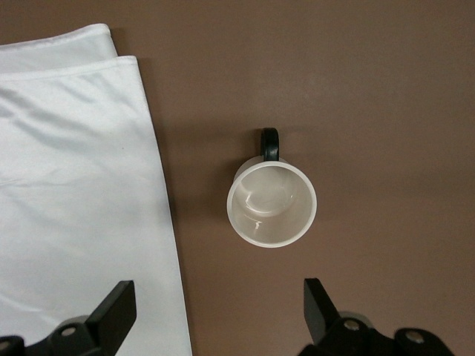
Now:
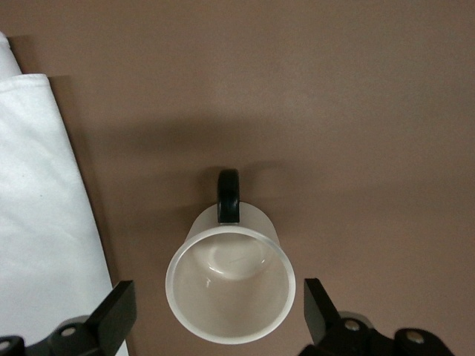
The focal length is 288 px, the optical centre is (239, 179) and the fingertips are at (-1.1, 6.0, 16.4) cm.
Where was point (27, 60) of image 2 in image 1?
[121, 45]
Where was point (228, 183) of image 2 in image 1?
[270, 135]
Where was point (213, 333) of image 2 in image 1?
[256, 240]
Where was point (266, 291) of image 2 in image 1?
[292, 218]
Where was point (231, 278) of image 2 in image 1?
[264, 215]
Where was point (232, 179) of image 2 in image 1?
[273, 133]
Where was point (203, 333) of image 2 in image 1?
[250, 239]
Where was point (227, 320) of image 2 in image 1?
[264, 235]
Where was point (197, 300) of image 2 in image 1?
[243, 222]
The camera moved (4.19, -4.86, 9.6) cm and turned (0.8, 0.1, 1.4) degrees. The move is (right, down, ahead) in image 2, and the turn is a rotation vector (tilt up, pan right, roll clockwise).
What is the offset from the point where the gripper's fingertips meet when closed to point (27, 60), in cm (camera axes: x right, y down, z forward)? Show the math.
In image 1: (121, 45)
Lens distortion: small
With the camera's turn undone = (121, 45) rotated by (-0.8, -0.1, -1.4) degrees = (118, 53)
Parallax in x = 118 - 27 = 91 px
Pixels from centre = 118 - 239 = -121 px
Depth = (focal length * move right - pixels from centre * move ahead) / parallax = (288 * 4.19 - (-121) * 9.6) / 91 = (1206.72 - (-1161.6)) / 91 = 2368.32 / 91 = 26.0 cm
Right of the camera ≈ -19.4 cm
Down from the camera ≈ -10.9 cm
Offset = (right, down, depth) - fingertips = (-19.4, -10.9, 26.0) - (-1.1, 6.0, 16.4) = (-18.3, -16.9, 9.6) cm
Would the fingertips close on that exact spot? no
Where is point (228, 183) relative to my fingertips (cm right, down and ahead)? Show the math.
In image 1: (270, 135)
Lens distortion: small
With the camera's turn undone = (270, 135) rotated by (-0.8, -0.1, -1.4) degrees = (268, 138)
Parallax in y = 138 - 183 = -45 px
Pixels from centre = 138 - 179 = -41 px
Depth = (focal length * move down - pixels from centre * move ahead) / parallax = (288 * (-4.86) - (-41) * 9.6) / (-45) = (-1399.68 - (-393.6)) / (-45) = -1006.08 / (-45) = 22.4 cm
Right of the camera = (x - centre x) * depth / focal length = (228 - 239) * 22.4 / 288 = -0.9 cm
Down from the camera = (y - centre y) * depth / focal length = (183 - 179) * 22.4 / 288 = 0.3 cm
Offset = (right, down, depth) - fingertips = (-0.9, 0.3, 22.4) - (-1.1, 6.0, 16.4) = (0.2, -5.7, 6.0) cm
Would the fingertips close on that exact spot? no
